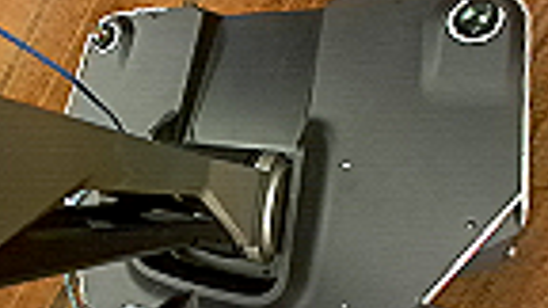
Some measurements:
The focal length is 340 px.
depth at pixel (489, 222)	36.0cm.
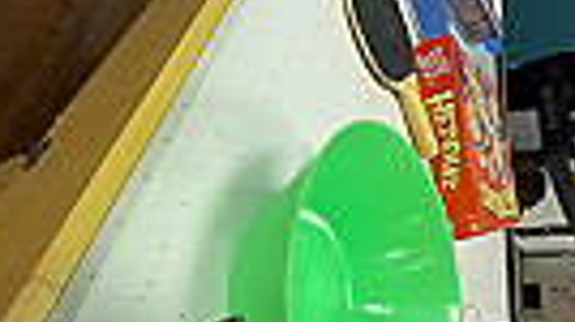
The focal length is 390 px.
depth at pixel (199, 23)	20.7cm.
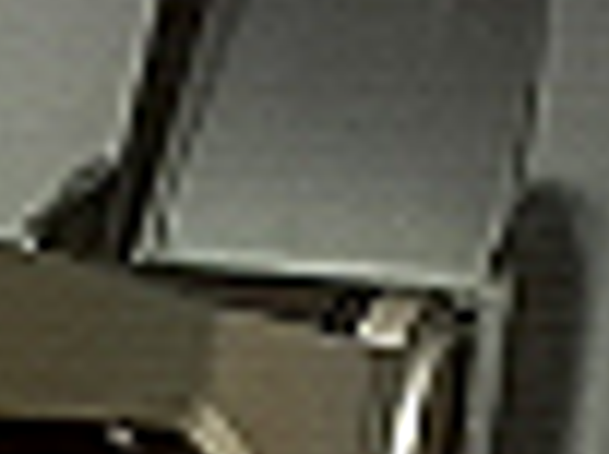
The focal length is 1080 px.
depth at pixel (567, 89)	43.0cm.
